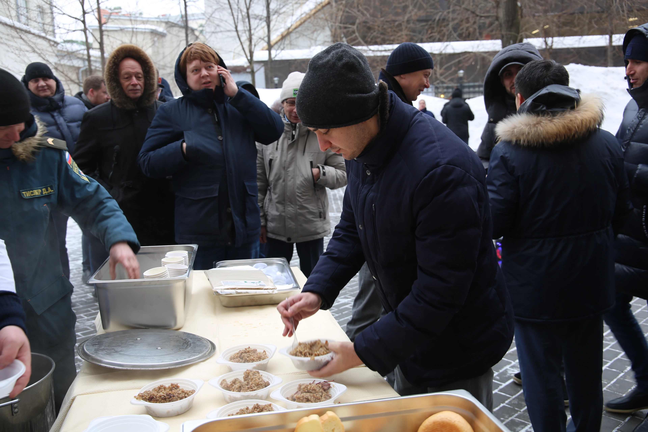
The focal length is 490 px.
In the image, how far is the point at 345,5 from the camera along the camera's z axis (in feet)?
55.7

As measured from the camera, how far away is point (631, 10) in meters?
12.4

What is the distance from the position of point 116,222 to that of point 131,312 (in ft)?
1.63

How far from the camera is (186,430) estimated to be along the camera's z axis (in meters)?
1.05

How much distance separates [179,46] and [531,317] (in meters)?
16.6

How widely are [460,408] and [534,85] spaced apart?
2002 mm

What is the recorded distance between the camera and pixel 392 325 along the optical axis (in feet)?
4.89

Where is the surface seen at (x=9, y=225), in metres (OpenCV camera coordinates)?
(-1.38, 0.04, 2.15)

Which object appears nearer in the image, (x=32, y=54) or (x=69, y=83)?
(x=32, y=54)

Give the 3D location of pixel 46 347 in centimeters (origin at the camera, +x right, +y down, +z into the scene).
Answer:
(-130, 61, 229)

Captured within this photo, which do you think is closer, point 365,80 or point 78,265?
point 365,80

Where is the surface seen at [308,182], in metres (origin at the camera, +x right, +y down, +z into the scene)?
(-0.13, -0.27, 4.05)

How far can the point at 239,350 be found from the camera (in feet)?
6.16

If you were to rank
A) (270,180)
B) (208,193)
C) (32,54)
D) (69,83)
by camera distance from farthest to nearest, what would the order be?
(69,83), (32,54), (270,180), (208,193)

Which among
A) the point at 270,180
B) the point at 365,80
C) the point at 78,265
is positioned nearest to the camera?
the point at 365,80

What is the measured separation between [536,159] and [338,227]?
3.51 feet

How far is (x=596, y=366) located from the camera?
246cm

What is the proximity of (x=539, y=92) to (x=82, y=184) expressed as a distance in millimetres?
2308

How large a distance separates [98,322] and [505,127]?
2.20 m

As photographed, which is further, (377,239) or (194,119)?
(194,119)

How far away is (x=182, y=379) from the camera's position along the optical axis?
1621mm

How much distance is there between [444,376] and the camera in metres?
1.65

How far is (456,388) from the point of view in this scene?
1.73 m
